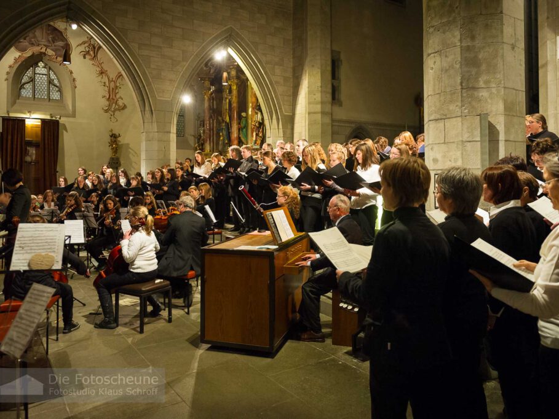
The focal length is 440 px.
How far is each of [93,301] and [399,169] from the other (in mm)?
4779

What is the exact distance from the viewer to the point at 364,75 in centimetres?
1437

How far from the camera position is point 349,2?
13.6 m

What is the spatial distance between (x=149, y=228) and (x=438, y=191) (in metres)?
3.22

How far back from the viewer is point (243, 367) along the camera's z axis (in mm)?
3408

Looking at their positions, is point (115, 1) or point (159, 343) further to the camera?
point (115, 1)

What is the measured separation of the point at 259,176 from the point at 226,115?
35.6 feet

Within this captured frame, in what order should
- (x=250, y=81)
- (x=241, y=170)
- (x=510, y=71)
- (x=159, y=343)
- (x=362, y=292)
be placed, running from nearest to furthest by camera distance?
(x=362, y=292)
(x=159, y=343)
(x=510, y=71)
(x=241, y=170)
(x=250, y=81)

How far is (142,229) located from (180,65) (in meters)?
8.82

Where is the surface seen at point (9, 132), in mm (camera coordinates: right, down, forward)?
(-8987, -2571, 15029)

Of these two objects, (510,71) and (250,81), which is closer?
(510,71)

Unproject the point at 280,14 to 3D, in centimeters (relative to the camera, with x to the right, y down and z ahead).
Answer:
(4, -599, 1363)

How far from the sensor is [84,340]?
4.16m

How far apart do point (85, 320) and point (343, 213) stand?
2967mm

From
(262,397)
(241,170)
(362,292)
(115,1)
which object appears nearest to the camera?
(362,292)

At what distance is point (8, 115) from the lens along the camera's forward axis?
15.1 m

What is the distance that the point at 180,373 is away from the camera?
3.34m

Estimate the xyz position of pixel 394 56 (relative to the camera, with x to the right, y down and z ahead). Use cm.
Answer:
(395, -527, 1518)

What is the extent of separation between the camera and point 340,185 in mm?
4611

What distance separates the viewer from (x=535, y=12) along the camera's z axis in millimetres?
12767

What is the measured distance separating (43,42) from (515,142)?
51.5ft

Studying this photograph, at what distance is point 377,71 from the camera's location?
14.8 meters

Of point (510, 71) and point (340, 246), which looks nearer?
point (340, 246)
